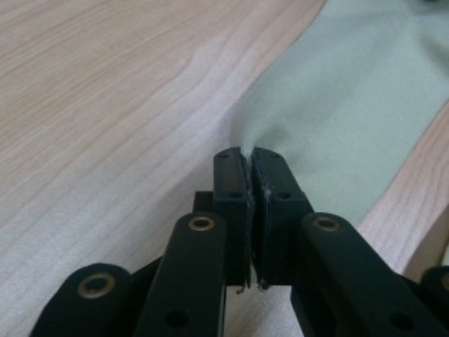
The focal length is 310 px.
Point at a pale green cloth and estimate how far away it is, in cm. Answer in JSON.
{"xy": [340, 106], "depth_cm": 12.4}
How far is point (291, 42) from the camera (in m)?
0.15
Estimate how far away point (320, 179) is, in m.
0.11
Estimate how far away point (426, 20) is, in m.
0.16
